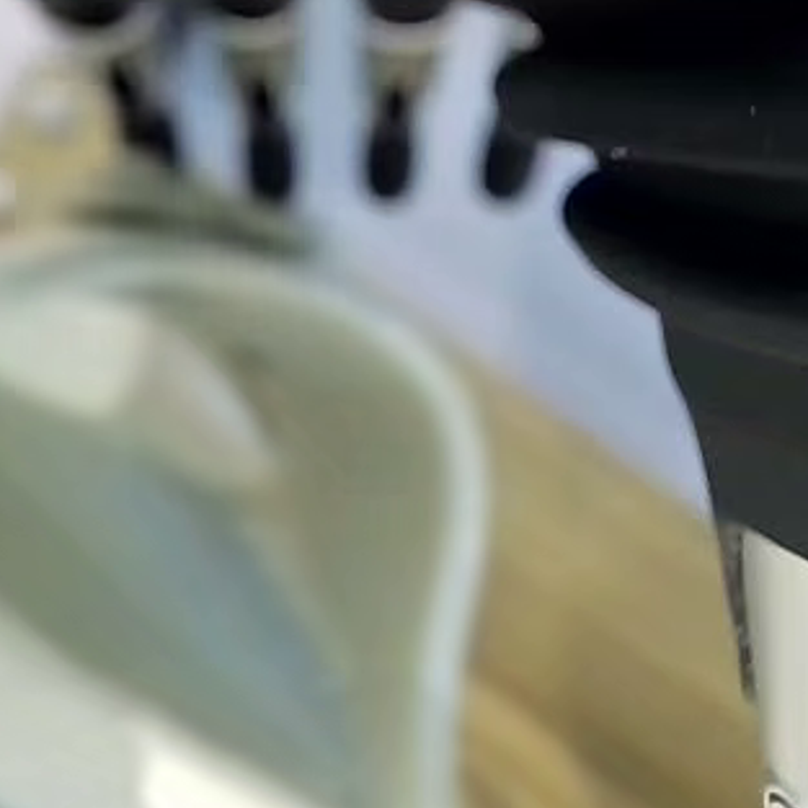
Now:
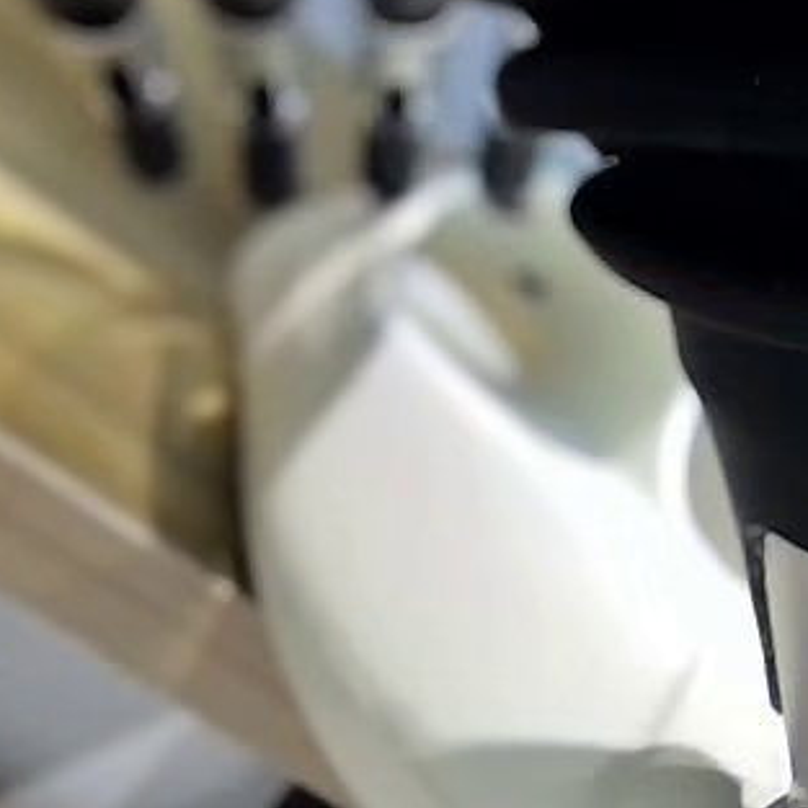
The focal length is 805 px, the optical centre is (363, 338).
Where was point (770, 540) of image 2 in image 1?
on the gripper
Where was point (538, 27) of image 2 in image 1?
on the gripper
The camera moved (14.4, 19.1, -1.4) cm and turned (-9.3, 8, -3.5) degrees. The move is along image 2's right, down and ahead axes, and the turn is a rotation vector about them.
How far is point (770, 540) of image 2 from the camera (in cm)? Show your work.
Match in image 1: it moves with the camera, so can't triangulate
Estimated depth ≈ 9.6 cm
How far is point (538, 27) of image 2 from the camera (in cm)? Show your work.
Match in image 1: it moves with the camera, so can't triangulate
Estimated depth ≈ 7.6 cm
